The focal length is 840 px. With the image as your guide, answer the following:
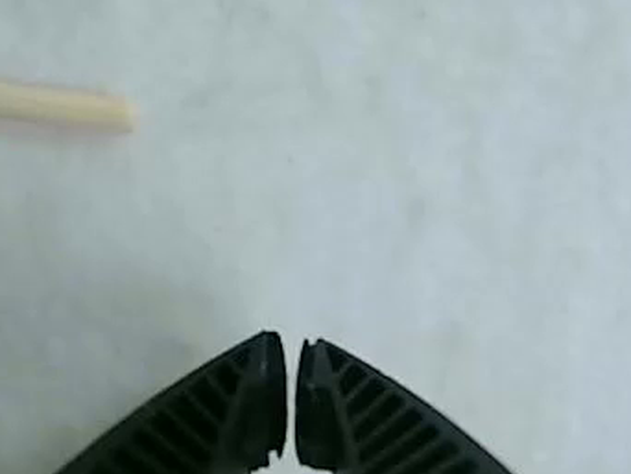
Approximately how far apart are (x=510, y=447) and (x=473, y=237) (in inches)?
2.15

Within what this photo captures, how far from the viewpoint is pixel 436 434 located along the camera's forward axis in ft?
0.35

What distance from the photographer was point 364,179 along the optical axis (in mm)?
193

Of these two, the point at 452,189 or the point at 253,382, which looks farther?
the point at 452,189

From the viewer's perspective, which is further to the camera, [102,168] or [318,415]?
[102,168]

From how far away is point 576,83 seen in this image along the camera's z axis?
212 mm

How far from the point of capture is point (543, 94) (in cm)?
20.9

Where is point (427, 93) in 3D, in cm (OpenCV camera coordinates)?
(2.6, -3.4, 19.8)

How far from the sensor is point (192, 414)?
4.37 inches

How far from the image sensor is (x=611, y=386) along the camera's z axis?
0.22m

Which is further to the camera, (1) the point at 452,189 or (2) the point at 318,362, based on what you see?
(1) the point at 452,189

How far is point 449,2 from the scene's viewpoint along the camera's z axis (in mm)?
199

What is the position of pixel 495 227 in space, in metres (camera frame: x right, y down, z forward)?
(0.044, -0.002, 0.207)

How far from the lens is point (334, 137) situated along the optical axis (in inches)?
7.48

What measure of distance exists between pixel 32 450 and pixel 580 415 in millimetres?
136

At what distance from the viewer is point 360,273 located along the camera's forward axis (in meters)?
0.20

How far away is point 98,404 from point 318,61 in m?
0.09

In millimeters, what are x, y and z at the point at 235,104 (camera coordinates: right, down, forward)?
(-17, -28, 181)

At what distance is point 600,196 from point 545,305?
0.03 m

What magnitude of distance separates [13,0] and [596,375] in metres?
0.17

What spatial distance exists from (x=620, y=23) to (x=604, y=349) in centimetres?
8.4
